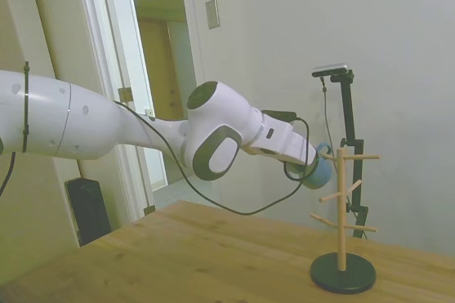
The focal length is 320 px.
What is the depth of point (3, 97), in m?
0.382
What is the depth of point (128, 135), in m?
0.586
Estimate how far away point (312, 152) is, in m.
0.646
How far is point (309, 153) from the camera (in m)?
0.641
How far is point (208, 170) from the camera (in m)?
0.577
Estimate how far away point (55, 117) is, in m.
0.410
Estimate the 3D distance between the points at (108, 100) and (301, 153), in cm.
36.7
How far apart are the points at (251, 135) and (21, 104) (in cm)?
37.7
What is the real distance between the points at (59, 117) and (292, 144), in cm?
40.2
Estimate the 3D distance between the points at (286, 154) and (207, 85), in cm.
20.1
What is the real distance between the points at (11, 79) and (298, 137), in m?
0.468
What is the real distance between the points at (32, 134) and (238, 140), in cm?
32.4
